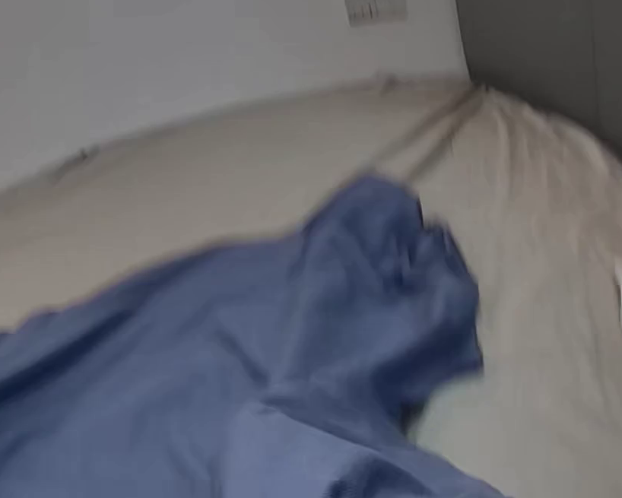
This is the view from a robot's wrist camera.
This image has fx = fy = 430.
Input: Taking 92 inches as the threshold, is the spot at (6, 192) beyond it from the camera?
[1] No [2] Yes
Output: 1
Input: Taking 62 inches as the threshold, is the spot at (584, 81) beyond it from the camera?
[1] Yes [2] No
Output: 2
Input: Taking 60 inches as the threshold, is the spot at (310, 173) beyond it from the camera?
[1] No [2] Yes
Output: 1
